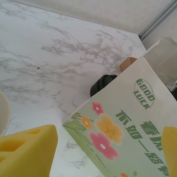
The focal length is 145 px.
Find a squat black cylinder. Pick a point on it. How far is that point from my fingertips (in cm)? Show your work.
Where the fingertips would meet: pixel (110, 133), depth ≈ 9.5 cm
Squat black cylinder: pixel (101, 84), depth ≈ 38.8 cm
Ahead = object depth - fingertip depth = 38.8 - 9.5 = 29.3 cm
Right of the fingertips ≈ -1.9 cm
Down from the fingertips ≈ -3.9 cm
Total distance = sqrt(ahead^2 + right^2 + down^2) = sqrt(29.3^2 + (-1.9)^2 + (-3.9)^2) = 29.6 cm
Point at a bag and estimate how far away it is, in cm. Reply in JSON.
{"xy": [138, 140], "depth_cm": 19.7}
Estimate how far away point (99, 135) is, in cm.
25.3
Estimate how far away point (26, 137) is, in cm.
7.3
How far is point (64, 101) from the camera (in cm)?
36.7
